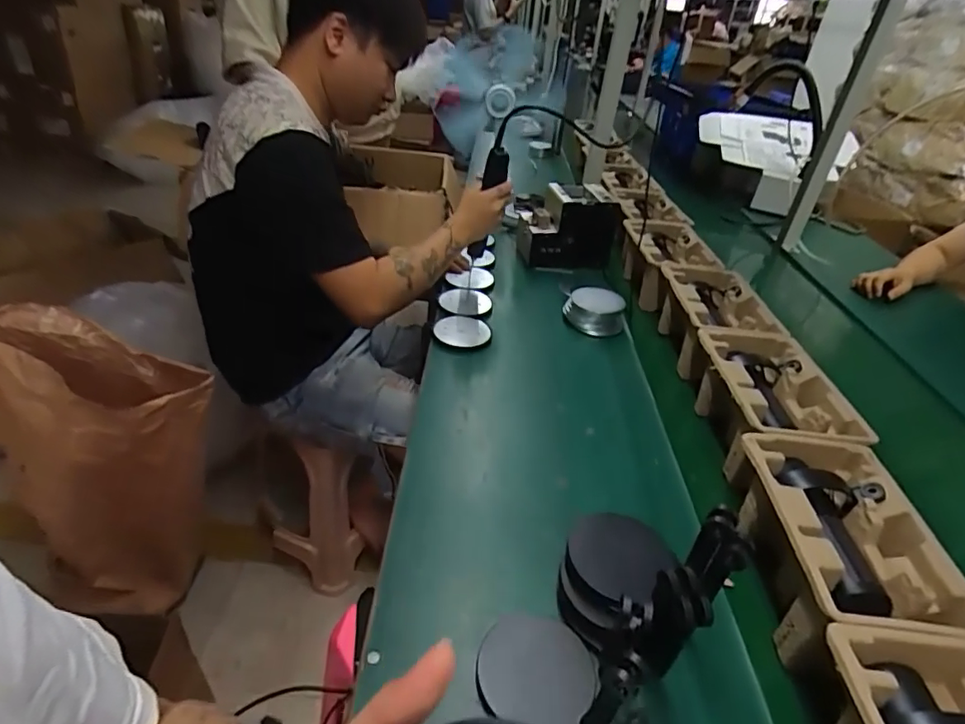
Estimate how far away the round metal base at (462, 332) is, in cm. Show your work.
Edges: (432, 328), (491, 337)
Real span ≈ 10.1 cm
Apparent span = √((491 - 432)² + (337 - 328)²) = 60 px
Focal length ≈ 530 px
Depth = focal length × real span / apparent span = 530 × 10.1 / 60 = 89.2 cm
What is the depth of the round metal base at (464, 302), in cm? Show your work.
Edges: (438, 300), (492, 305)
Real span ≈ 10.3 cm
Apparent span = √((492 - 438)² + (305 - 300)²) = 54 px
Depth = focal length × real span / apparent span = 530 × 10.3 / 54 = 101.1 cm
